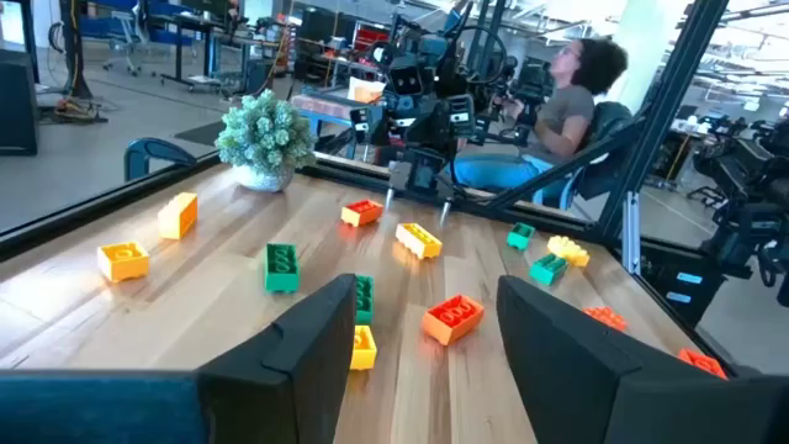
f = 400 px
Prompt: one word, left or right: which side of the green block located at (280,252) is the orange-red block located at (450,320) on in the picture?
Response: right

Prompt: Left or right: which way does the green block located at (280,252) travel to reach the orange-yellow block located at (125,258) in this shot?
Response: left

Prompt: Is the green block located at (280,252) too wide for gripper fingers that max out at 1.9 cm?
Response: yes

